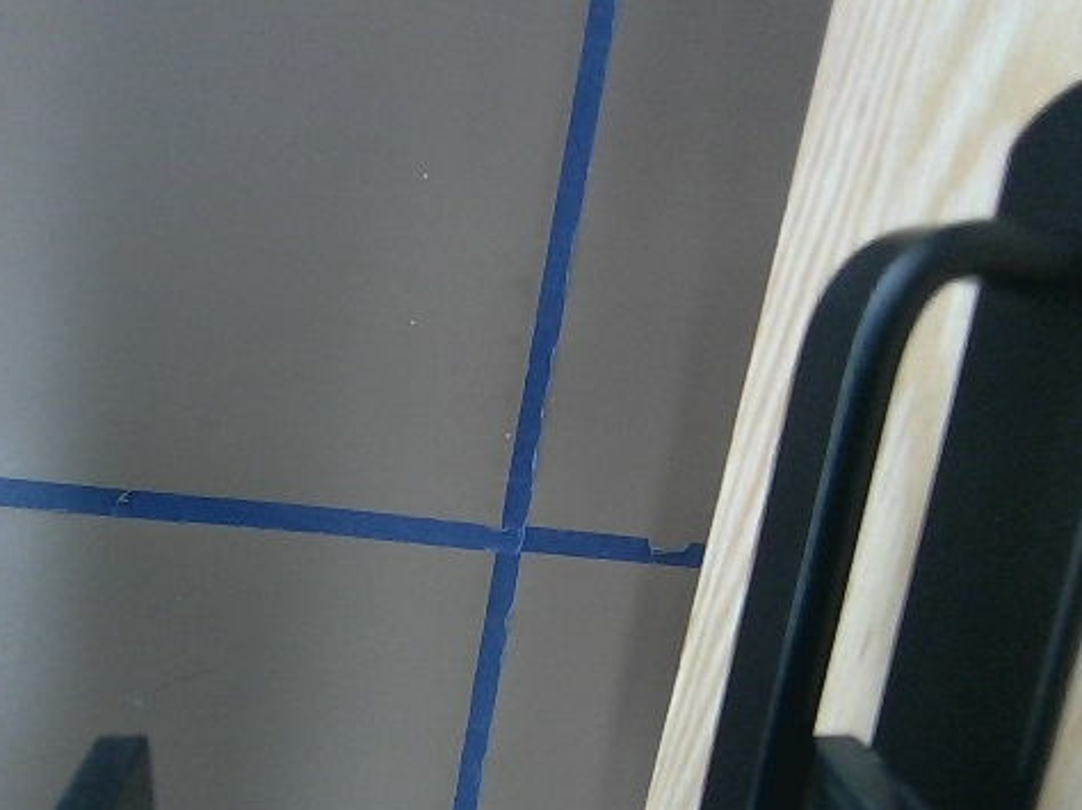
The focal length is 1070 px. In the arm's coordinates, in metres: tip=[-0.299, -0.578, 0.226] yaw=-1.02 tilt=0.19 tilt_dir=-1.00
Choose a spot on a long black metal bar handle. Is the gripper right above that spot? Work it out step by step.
Long black metal bar handle: pixel (813, 649)
Going straight down, the gripper lands at: (323, 492)
Offset right in the image ≈ 0.037 m
Offset up in the image ≈ 0.026 m, after correcting for the viewing angle (in raw pixels, the point is below the landing spot)
Image right, in the arm's axes = (cos(yaw), sin(yaw)) = (cos(-1.02), sin(-1.02)) = (0.523, -0.852)
Image up, in the arm's axes = (-sin(yaw), cos(yaw)) = (0.852, 0.523)
Move = offset right × image right + offset up × image up = 0.037 × (0.523, -0.852) + 0.026 × (0.852, 0.523) = (0.042, -0.018) m
Target = tip + move = (-0.299, -0.578) + (0.042, -0.018) = (-0.257, -0.596) m
Length of the move = √(0.042² + (-0.018)²) = 0.046 m
Lined up (within 0.02 m)? 0.046 ≥ 0.02, so no
